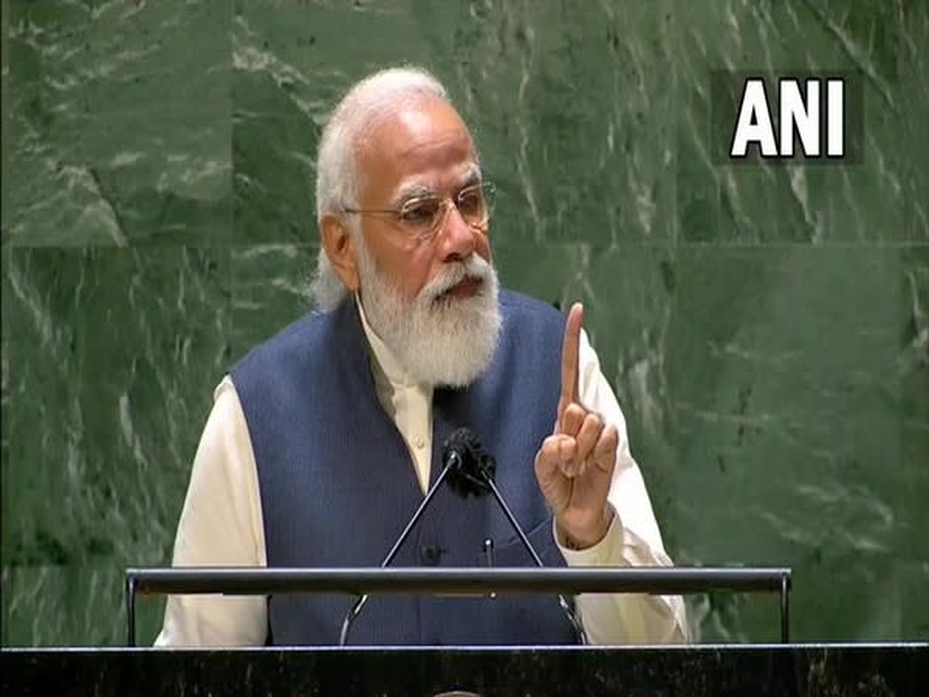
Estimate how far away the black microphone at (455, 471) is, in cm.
727.0
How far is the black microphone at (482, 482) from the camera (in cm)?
726.2
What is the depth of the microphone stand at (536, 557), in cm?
728.9
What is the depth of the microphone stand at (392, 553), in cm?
716.8
